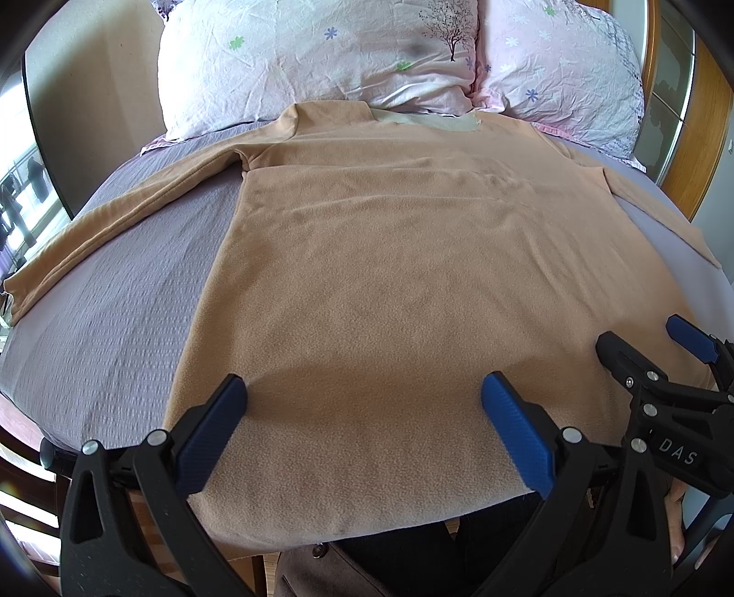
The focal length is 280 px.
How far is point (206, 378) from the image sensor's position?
114 millimetres

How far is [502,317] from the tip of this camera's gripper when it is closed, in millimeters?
78

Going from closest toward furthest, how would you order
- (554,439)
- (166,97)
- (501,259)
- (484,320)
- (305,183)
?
1. (554,439)
2. (484,320)
3. (501,259)
4. (305,183)
5. (166,97)

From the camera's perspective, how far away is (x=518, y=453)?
73mm

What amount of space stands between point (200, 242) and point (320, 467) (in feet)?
0.552

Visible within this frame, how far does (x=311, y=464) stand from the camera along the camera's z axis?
0.095 m

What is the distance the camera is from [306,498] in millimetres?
87

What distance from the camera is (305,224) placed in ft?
0.594

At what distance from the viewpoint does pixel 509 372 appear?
116mm

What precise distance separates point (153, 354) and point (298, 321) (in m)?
0.089

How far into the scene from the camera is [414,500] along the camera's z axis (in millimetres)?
86

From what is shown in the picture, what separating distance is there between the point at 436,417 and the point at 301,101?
41.5 centimetres

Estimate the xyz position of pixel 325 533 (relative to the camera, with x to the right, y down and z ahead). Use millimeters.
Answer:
(-14, 89, 79)

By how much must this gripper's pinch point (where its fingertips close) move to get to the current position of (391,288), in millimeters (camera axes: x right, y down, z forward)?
(15, -41, 17)

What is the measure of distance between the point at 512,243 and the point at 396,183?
10.4cm

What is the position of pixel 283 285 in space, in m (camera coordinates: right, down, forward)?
(-0.044, -0.008, 0.148)

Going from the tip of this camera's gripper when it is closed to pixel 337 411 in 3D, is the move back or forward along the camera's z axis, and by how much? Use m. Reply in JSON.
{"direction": "back", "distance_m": 0.022}

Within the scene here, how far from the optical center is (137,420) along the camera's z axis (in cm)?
10.0

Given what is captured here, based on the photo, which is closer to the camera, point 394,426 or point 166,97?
point 394,426

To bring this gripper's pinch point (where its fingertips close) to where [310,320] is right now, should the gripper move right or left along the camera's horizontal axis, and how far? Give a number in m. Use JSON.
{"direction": "left", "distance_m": 0.026}

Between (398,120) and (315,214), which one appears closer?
(315,214)

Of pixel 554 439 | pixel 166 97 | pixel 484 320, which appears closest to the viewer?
pixel 554 439

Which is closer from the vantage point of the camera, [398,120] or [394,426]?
[394,426]

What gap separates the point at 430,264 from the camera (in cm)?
15.7

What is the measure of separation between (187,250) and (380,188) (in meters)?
0.154

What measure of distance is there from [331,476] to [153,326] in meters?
0.133

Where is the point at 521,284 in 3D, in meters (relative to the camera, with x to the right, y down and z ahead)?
(0.094, -0.009, 0.149)
